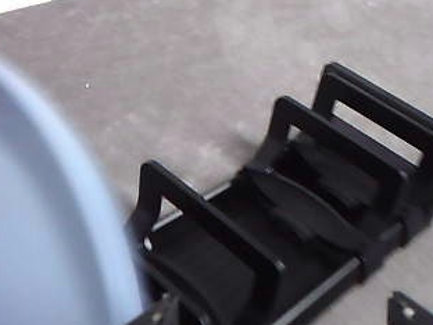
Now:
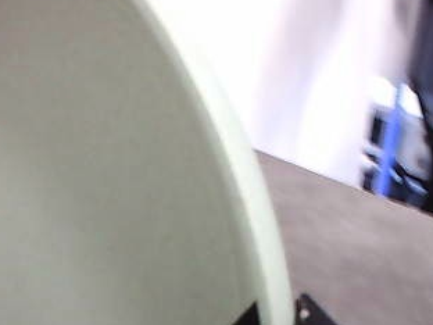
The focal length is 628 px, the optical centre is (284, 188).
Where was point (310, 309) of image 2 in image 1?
on the gripper
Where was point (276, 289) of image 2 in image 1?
moved
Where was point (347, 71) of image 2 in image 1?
out of view
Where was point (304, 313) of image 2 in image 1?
on the gripper
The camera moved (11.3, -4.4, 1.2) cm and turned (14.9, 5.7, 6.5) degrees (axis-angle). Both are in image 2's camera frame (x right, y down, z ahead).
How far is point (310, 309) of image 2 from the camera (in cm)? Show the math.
In image 1: it moves with the camera, so can't triangulate
Estimated depth ~ 12.3 cm
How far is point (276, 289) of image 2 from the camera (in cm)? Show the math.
In image 1: it moved, so can't triangulate
Estimated depth ~ 10.6 cm
